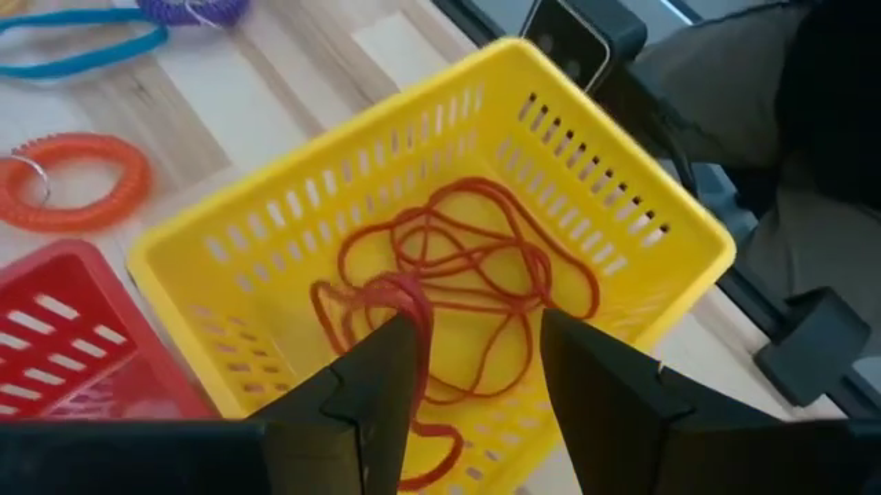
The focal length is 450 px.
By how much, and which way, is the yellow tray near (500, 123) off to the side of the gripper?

Right 1.4 cm

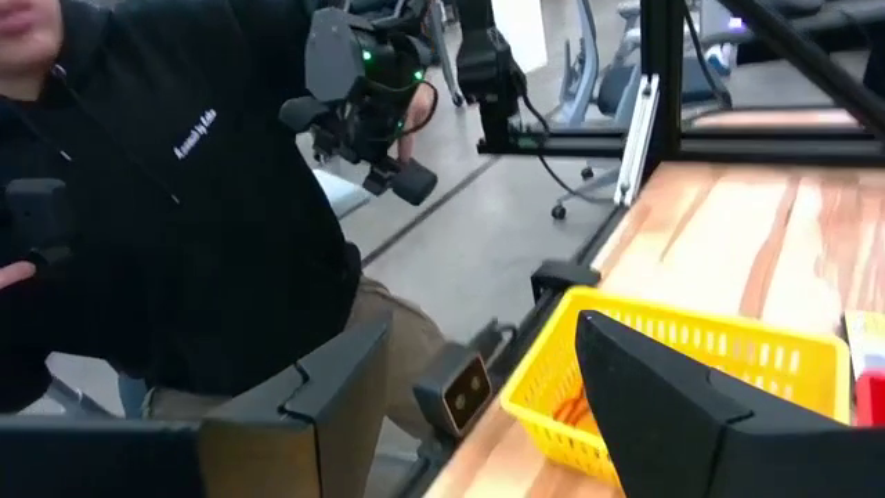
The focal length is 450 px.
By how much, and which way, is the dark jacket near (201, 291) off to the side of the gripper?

Left 26.4 cm

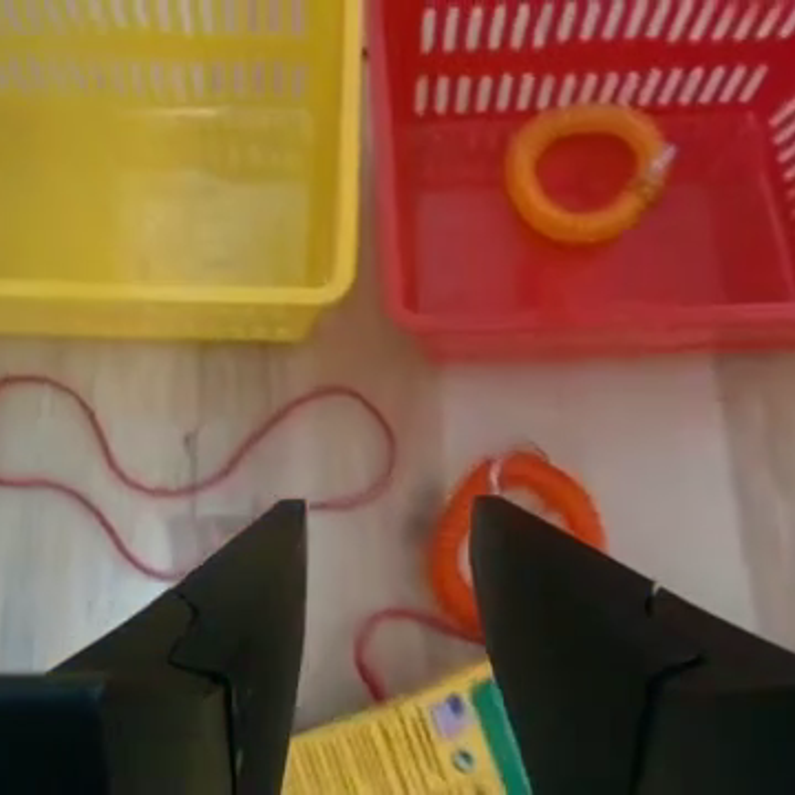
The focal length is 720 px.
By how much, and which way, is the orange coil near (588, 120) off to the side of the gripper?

Right 7.6 cm

